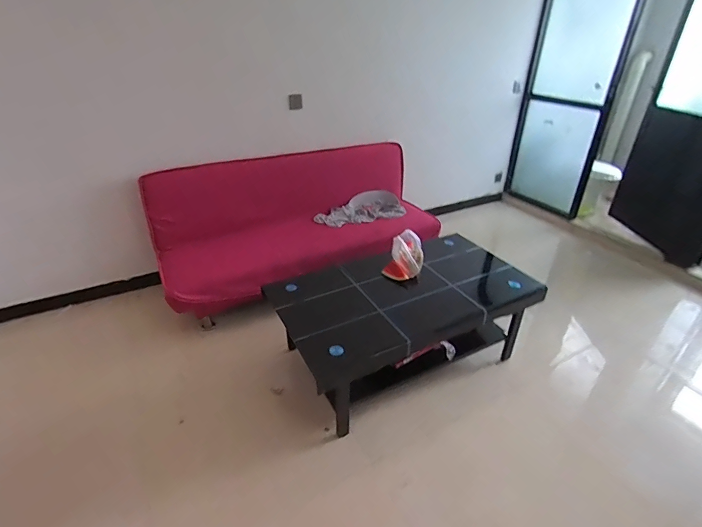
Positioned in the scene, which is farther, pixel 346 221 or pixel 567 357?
pixel 346 221

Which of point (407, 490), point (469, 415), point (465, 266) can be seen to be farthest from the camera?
point (465, 266)

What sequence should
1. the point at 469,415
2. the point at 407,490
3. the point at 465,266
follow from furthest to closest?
the point at 465,266, the point at 469,415, the point at 407,490

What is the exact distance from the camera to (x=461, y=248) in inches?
88.73

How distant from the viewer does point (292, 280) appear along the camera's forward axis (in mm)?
1829

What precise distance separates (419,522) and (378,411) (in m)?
0.457

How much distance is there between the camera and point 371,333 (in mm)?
1725

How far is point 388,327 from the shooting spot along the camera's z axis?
173.4cm

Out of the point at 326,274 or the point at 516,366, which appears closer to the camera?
the point at 326,274

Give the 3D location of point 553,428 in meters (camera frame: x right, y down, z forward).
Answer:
(0.997, 0.810, 1.908)

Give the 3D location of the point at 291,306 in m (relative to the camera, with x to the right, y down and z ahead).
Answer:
(-0.275, 0.200, 1.788)

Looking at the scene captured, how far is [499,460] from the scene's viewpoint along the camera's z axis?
5.834 feet

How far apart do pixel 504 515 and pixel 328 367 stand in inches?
38.66

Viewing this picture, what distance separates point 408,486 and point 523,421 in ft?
2.189

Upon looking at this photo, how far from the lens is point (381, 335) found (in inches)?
68.32

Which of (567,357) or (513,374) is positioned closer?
(513,374)

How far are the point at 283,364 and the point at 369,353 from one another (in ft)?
1.737

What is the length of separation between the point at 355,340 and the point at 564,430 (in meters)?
1.151

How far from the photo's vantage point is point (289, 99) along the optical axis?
2688 millimetres

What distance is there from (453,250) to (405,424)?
1022 mm

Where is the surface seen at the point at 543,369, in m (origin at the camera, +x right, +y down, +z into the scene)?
(1.040, 0.572, 2.088)

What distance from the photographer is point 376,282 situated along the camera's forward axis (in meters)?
1.979

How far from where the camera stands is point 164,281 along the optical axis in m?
2.082
